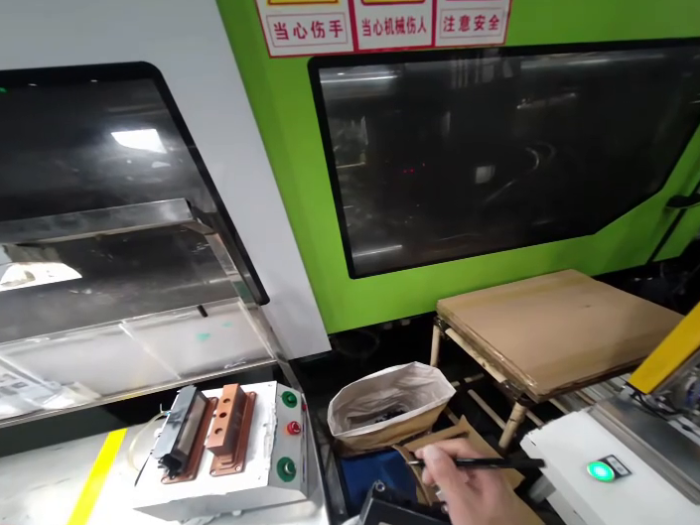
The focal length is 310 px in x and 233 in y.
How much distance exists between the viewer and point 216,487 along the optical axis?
1.874ft

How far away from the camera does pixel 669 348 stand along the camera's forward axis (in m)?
0.359

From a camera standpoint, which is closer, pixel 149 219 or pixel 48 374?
pixel 149 219

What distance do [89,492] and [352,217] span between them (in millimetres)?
1418

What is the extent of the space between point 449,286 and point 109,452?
1211mm

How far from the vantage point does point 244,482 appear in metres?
0.576

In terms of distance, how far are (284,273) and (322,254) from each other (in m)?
0.112

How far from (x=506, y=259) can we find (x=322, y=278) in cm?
61.3

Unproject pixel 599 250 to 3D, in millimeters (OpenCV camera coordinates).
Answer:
(859, -53, 1054)

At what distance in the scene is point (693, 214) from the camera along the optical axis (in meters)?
1.114

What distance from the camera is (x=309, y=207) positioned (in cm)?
71.5

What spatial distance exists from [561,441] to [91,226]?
2.573ft

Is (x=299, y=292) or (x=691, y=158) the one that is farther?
(x=691, y=158)

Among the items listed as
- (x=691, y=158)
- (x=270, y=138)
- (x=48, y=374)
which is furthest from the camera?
(x=691, y=158)

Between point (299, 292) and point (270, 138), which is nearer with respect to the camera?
point (270, 138)

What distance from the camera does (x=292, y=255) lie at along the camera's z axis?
0.726 m

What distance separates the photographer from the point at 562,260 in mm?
1068

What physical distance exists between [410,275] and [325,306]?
275 mm

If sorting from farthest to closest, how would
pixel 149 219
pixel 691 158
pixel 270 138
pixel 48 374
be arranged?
pixel 691 158
pixel 48 374
pixel 270 138
pixel 149 219

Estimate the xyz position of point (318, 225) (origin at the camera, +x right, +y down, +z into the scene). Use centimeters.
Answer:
(-7.2, -11.0, 74.8)

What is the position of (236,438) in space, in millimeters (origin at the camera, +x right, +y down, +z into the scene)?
(-247, 510, 640)

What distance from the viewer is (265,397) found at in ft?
2.539

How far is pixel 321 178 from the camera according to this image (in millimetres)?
683
